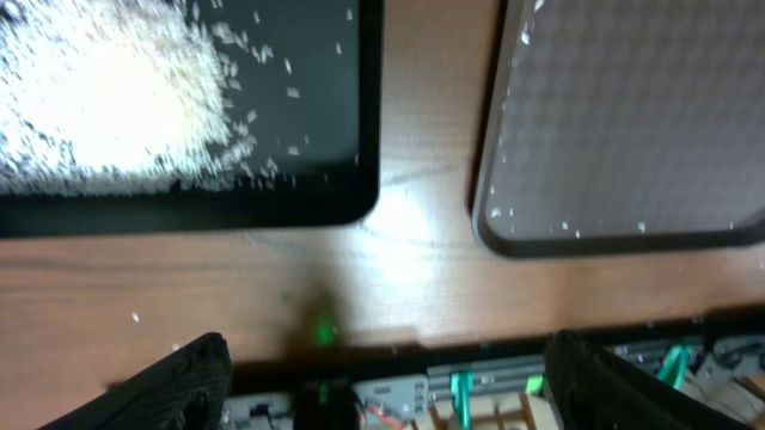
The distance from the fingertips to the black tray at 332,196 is 18.8 centimetres.
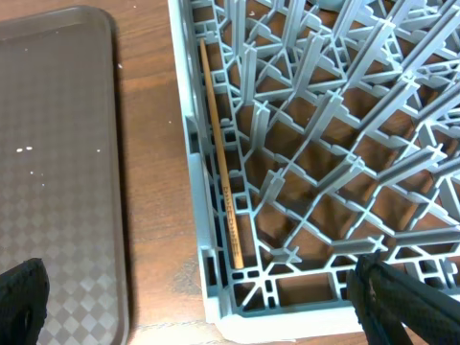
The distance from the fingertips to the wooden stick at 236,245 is 18.4 centimetres.
